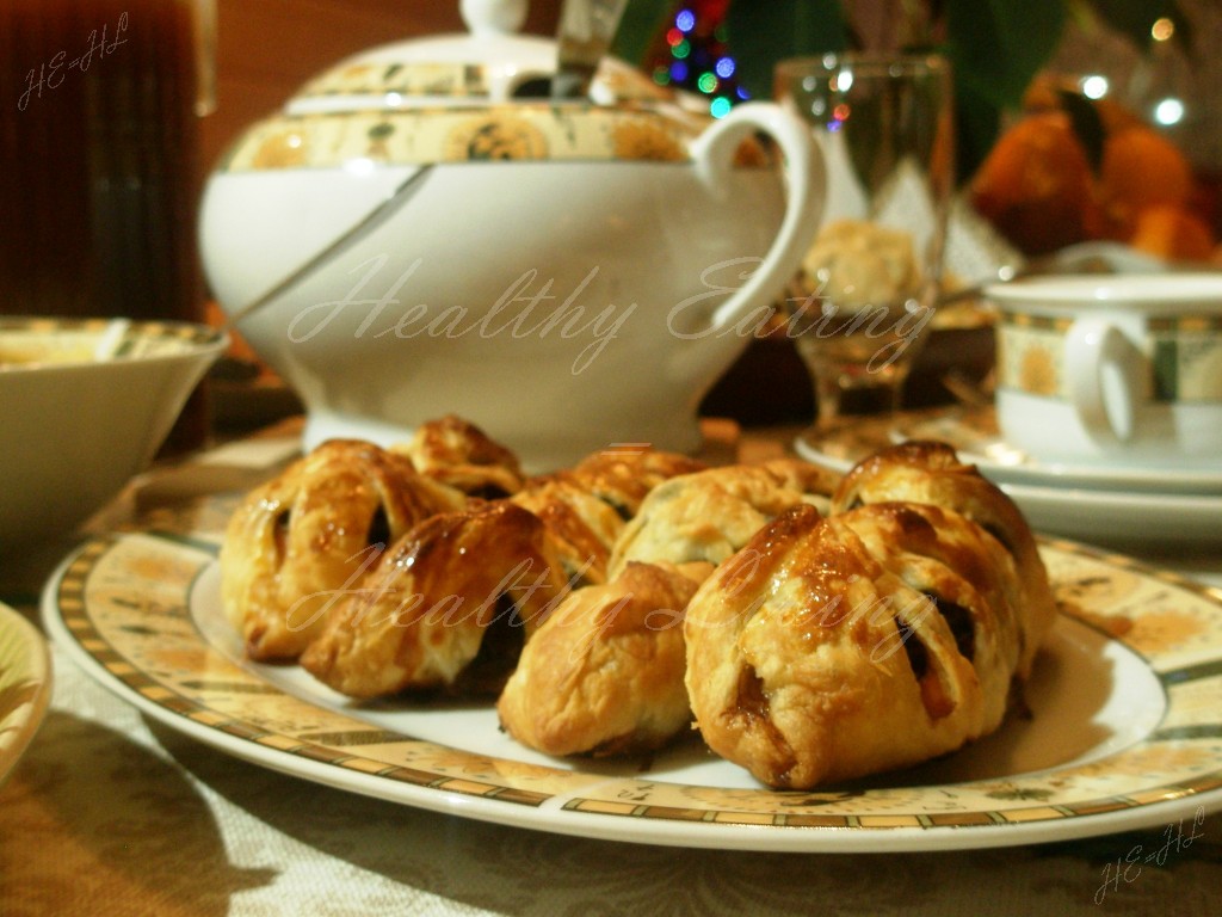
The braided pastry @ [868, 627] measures 5.9 cm across.
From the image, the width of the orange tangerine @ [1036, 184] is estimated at 6.4 cm.
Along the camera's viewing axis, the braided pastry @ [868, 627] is 39.7 cm out.
